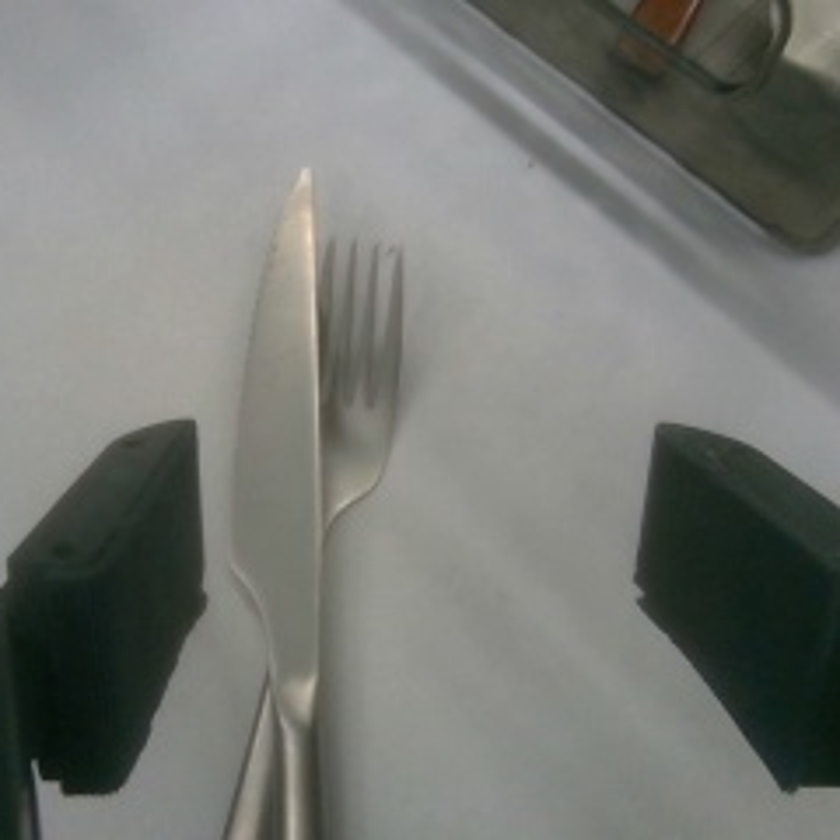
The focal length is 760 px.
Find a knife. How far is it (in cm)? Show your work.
Pixel: (278, 446)
Edge pixels: (232, 505), (320, 505)
Apparent size = 320 - 232 = 88 px
Actual size ≈ 2.0 cm
Distance from the camera = focal length * actual size / apparent size = 760 * 2.0 / 88 = 17.3 cm
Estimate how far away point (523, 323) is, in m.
0.19
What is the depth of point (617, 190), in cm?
19.7
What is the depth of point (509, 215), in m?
0.20
